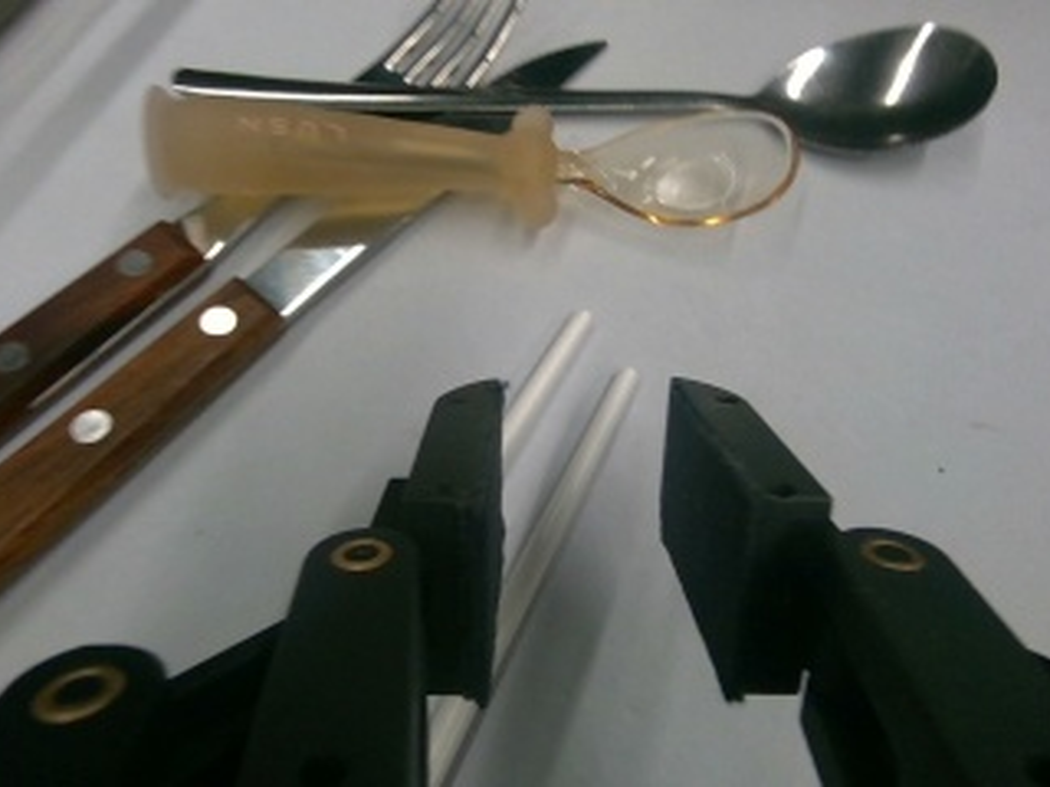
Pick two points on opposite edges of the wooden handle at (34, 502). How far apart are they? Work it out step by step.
Real size: about 1.5 cm
Edge pixels: (0, 463), (61, 532)
Size in the image = sqrt((61 - 0)^2 + (532 - 463)^2) = 92 px
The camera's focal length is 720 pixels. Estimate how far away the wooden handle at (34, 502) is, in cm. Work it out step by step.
Distance from the camera = focal length * real size / size in the image = 720 * 1.5 / 92 = 11.7 cm
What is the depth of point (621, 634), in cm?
12.1
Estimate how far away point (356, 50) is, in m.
0.174
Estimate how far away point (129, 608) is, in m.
0.118
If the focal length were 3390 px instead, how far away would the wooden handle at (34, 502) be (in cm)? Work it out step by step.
Distance from the camera = focal length * real size / size in the image = 3390 * 1.5 / 92 = 55.3 cm
